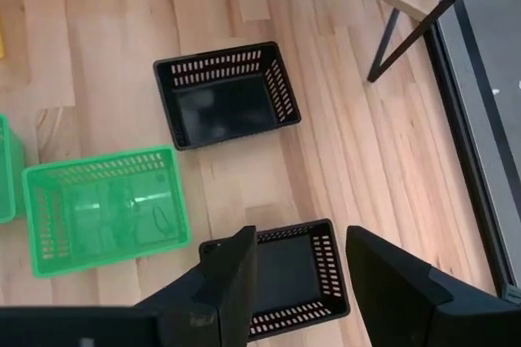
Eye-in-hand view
| the black basket at <223, 86> lateral offset from the gripper axis | 0.082m left. |
| depth of the green basket at <105, 200> | 0.385m. |
| camera depth of the black basket at <223, 86> | 0.444m. |
| the green basket at <105, 200> horizontal side vs hand | Left. |
| Up/down to aim the gripper at the black basket at <223, 86> (camera frame) | Up. |
